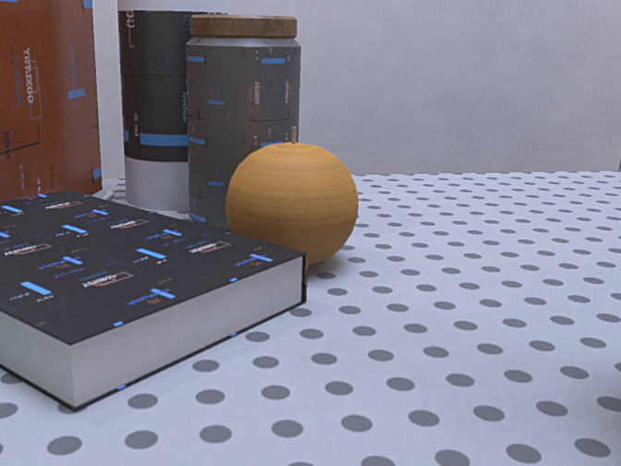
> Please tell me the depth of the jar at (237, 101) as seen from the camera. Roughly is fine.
0.46 m
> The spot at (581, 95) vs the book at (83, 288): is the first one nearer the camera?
No
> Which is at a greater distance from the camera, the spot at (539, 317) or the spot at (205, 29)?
The spot at (205, 29)
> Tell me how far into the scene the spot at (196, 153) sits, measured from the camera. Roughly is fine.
0.48 m
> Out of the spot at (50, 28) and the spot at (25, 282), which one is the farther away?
The spot at (50, 28)
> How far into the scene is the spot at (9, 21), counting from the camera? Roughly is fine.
0.45 m
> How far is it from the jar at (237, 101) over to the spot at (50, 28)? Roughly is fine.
0.16 m
